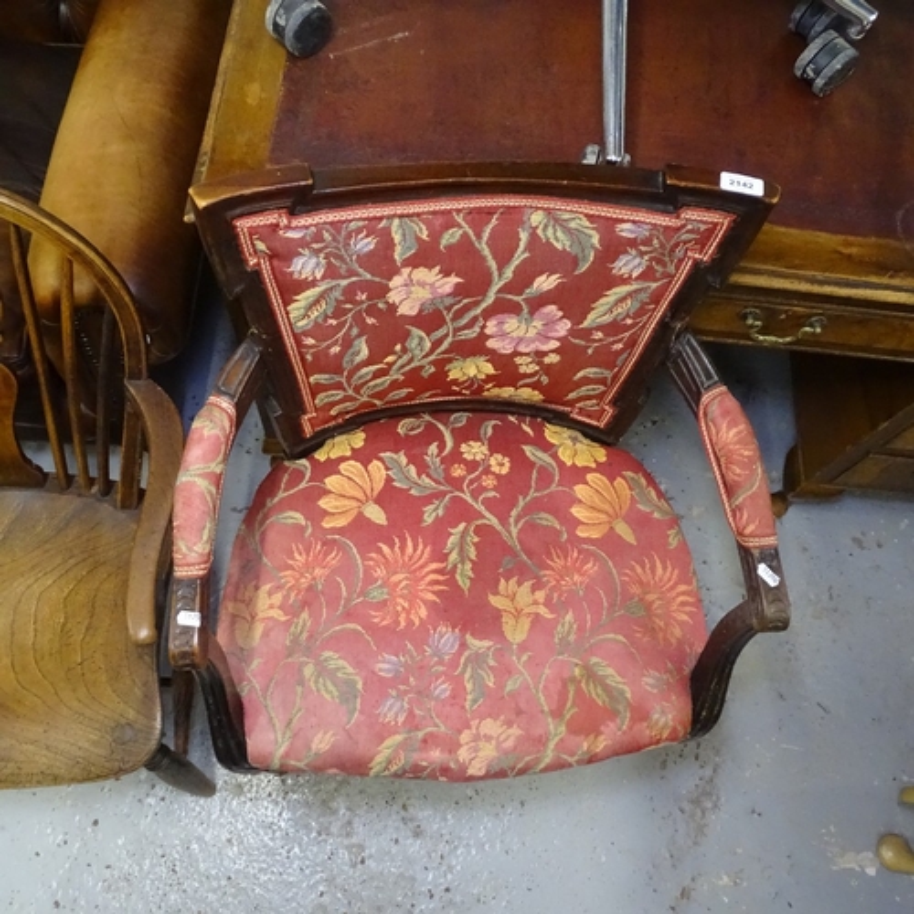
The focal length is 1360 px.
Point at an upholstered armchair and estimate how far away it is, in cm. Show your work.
Pixel: (461, 472)
Endpoints: (412, 774), (516, 165)
Size in the image = sqrt((516 - 412)^2 + (774 - 165)^2) = 618 px
Actual size ≈ 65.5 cm
Distance = focal length * actual size / size in the image = 1360 * 65.5 / 618 = 144.1 cm
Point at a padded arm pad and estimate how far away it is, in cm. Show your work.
Pixel: (201, 487)
Endpoints: (185, 576), (218, 393)
Size in the image = sqrt((218 - 185)^2 + (576 - 393)^2) = 186 px
Actual size ≈ 18.3 cm
Distance = focal length * actual size / size in the image = 1360 * 18.3 / 186 = 133.8 cm
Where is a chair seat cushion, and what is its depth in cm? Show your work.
Pixel: (459, 604)
Endpoints: (222, 611), (697, 596)
Size in the image = sqrt((697 - 222)^2 + (611 - 596)^2) = 475 px
Actual size ≈ 51.8 cm
Distance = focal length * actual size / size in the image = 1360 * 51.8 / 475 = 148.3 cm
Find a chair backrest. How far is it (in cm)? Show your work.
Pixel: (468, 286)
Endpoints: (238, 297), (732, 264)
Size in the image = sqrt((732 - 238)^2 + (297 - 264)^2) = 495 px
Actual size ≈ 48.1 cm
Distance = focal length * actual size / size in the image = 1360 * 48.1 / 495 = 132.2 cm
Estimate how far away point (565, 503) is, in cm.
154.9
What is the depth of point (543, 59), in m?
1.533
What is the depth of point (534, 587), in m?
1.503
